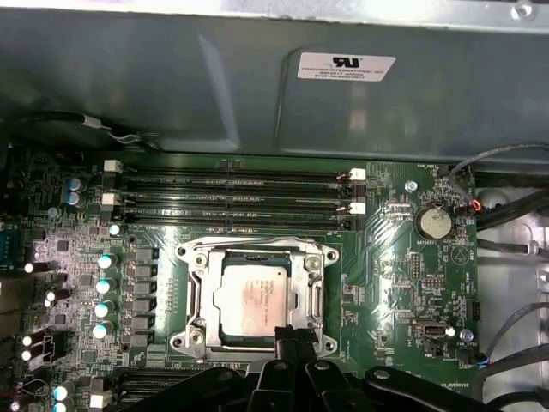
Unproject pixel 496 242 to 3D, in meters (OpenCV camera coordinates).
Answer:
(0.156, 0.022, 0.237)

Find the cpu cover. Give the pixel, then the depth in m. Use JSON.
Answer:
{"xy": [203, 296], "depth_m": 0.205}

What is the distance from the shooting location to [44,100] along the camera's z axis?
152mm

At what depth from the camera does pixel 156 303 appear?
8.26 inches

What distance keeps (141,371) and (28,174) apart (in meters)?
0.143

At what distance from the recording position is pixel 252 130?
0.179m

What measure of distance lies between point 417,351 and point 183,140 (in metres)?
0.198

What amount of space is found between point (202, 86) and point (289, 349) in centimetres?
10.8

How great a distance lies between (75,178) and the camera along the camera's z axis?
0.679ft

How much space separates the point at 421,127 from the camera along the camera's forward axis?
0.546ft

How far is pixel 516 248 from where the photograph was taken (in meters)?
0.235

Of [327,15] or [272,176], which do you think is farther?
[272,176]

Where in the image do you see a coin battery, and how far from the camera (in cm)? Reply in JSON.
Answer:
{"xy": [433, 224], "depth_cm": 21.4}

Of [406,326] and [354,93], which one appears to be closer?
[354,93]

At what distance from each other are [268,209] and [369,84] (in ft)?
0.359

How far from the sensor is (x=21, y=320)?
0.206 m

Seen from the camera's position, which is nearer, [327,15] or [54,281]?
[327,15]

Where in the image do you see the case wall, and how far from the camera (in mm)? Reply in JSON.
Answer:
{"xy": [215, 85], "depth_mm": 131}

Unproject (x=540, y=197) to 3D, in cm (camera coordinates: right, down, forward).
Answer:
(18.3, -0.9, 23.0)

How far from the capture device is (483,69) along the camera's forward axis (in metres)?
0.109
